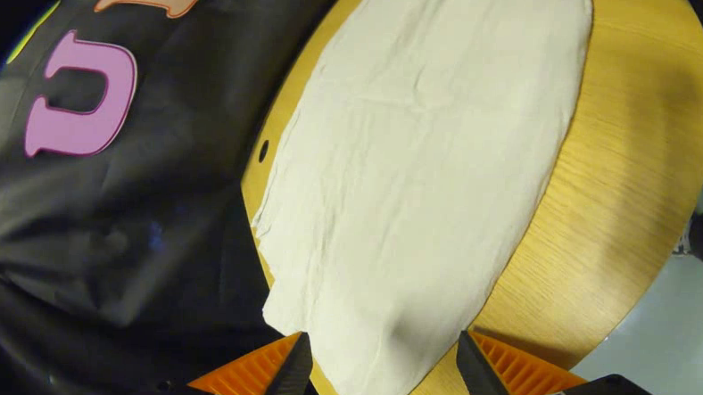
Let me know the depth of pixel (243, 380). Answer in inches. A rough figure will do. Maybe 3 inches.
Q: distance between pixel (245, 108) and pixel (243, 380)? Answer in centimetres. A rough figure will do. My estimate is 79 centimetres.
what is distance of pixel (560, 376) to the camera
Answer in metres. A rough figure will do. Maybe 0.06 metres.
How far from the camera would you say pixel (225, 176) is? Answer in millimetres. I'd say 776 millimetres.
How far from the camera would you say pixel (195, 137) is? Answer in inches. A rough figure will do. It's 27 inches away.
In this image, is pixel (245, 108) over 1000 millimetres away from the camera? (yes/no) no
